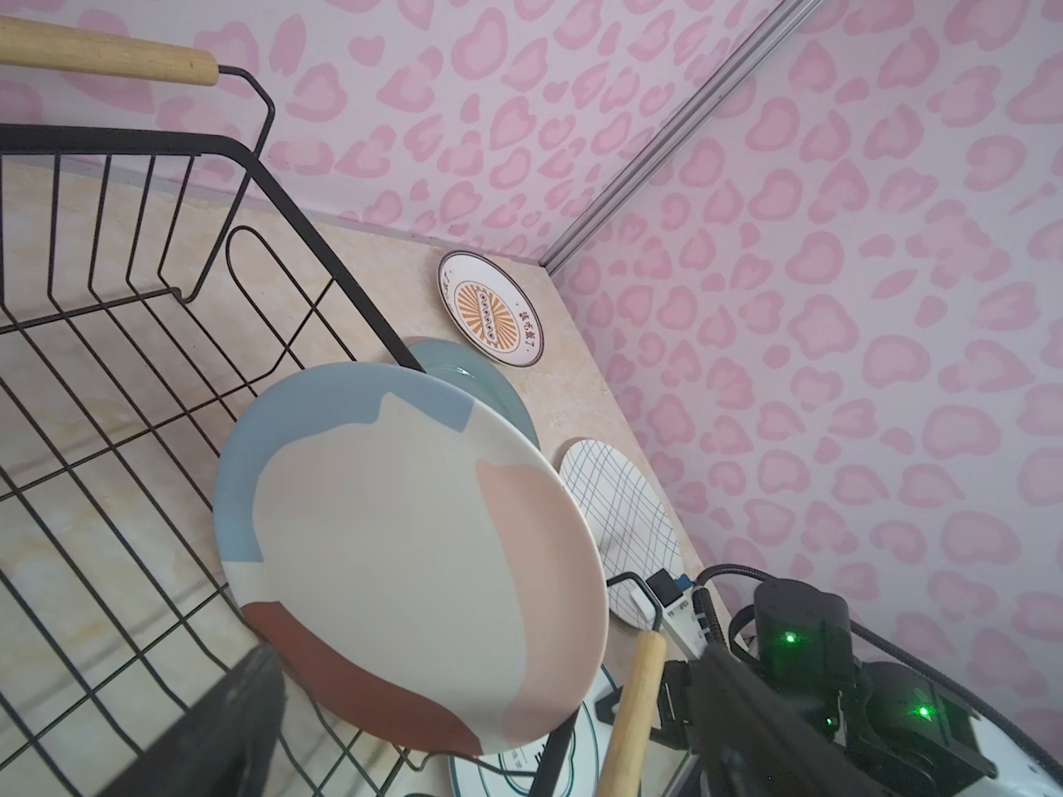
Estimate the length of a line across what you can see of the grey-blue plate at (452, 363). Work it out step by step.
Physical size ~ 17.5 cm
Opposite edges: (419, 341), (530, 416)
Size in the image = sqrt((530 - 419)**2 + (416 - 341)**2) = 134 px
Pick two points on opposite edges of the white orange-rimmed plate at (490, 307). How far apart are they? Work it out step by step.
Physical size ~ 20.0 cm
Opposite edges: (446, 254), (533, 364)
Size in the image = sqrt((533 - 446)**2 + (364 - 254)**2) = 140 px
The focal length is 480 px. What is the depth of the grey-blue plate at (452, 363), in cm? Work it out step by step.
Depth = focal length * physical size / size in the image = 480 * 17.5 / 134 = 62.7 cm
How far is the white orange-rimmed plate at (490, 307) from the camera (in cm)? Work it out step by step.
Depth = focal length * physical size / size in the image = 480 * 20.0 / 140 = 68.6 cm
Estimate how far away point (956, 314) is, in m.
0.61
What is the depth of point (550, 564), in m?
0.26
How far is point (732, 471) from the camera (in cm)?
80.1
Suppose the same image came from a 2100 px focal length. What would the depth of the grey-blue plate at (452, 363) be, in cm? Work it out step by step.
Depth = focal length * physical size / size in the image = 2100 * 17.5 / 134 = 274.3 cm
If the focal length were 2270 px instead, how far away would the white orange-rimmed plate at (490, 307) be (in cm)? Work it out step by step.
Depth = focal length * physical size / size in the image = 2270 * 20.0 / 140 = 324.3 cm
